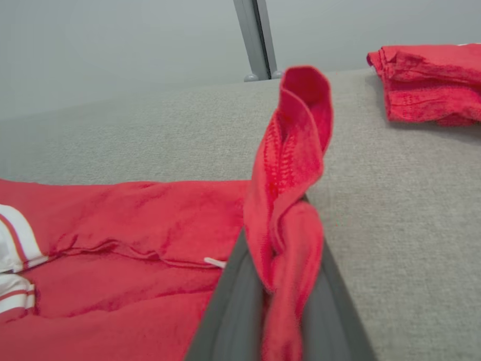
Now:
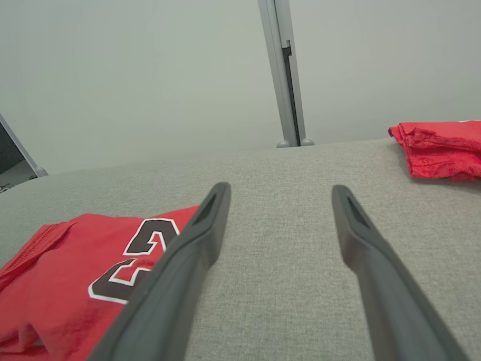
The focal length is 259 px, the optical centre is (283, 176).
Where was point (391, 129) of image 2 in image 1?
[370, 55]
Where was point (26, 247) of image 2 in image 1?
out of view
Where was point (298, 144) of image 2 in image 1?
[268, 77]
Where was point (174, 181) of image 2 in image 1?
[98, 130]
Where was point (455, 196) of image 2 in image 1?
[442, 146]
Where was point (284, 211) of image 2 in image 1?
[222, 169]
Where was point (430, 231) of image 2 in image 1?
[405, 196]
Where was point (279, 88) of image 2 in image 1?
[240, 4]
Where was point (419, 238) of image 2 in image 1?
[388, 206]
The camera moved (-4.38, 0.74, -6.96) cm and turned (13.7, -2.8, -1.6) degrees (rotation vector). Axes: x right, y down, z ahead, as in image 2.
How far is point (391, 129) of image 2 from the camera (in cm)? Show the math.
Same point in image 1: (370, 55)
Lens distortion: small
Corrected for the turn = (370, 55) rotated by (-13.7, 2.8, 1.6) degrees = (379, 125)
Parallax in x = 379 - 391 = -12 px
Pixels from centre = 379 - 283 = 96 px
Depth = (focal length × move right - pixels from centre × move ahead) / parallax = (259 × (-4.38) - 96 × (-6.96)) / (-12) = (-1134.42 - (-668.16)) / (-12) = -466.26 / (-12) = 38.9 cm
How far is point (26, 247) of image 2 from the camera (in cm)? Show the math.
Same point in image 1: out of view, so can't triangulate
Depth ≈ 26.1 cm
